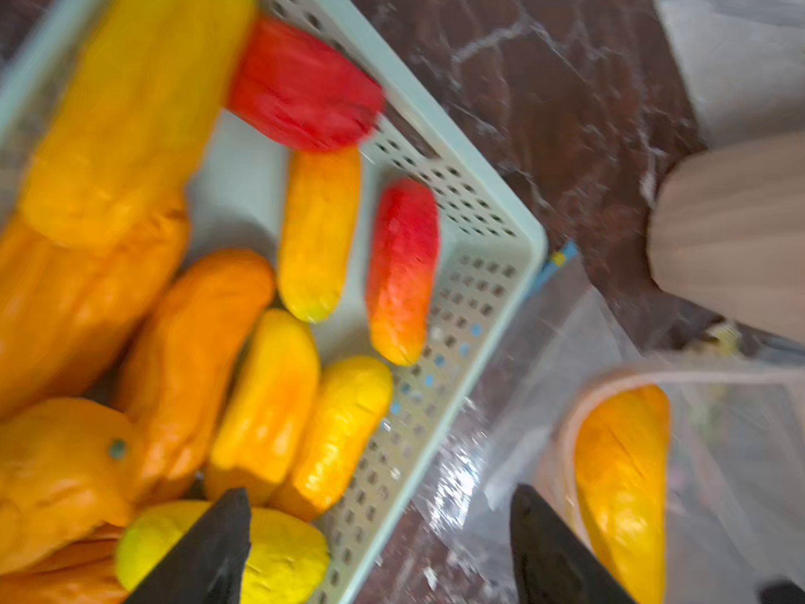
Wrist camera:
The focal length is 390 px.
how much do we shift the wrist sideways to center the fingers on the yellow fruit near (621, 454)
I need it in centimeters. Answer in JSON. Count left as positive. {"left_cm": -12.8}
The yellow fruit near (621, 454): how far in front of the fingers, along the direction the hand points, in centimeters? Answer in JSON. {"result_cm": 8.1}
